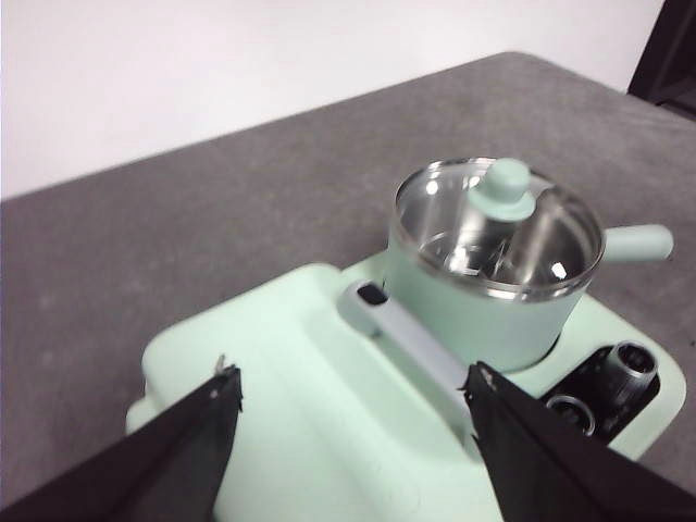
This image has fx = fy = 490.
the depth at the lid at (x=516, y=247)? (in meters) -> Around 0.438 meters.
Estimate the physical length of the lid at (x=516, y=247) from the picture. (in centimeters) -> Looks like 15.5 centimeters.
